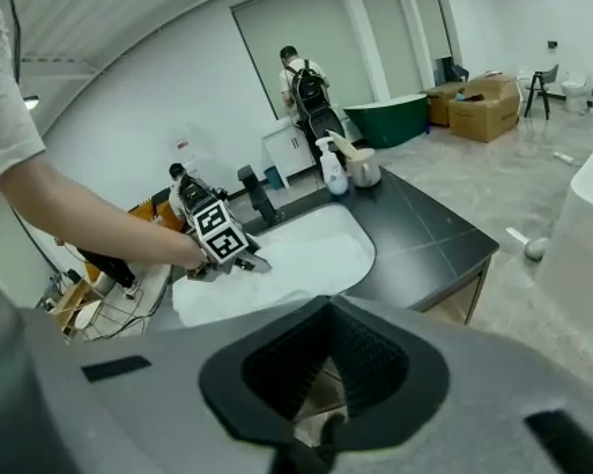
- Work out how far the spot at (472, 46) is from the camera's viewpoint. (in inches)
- 68.3 in
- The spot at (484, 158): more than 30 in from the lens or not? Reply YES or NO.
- YES
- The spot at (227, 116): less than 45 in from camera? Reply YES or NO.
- NO
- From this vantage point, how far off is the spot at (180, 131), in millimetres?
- 2569 mm
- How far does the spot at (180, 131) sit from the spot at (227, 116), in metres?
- 0.748 m
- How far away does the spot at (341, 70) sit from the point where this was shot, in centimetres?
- 230.2 cm
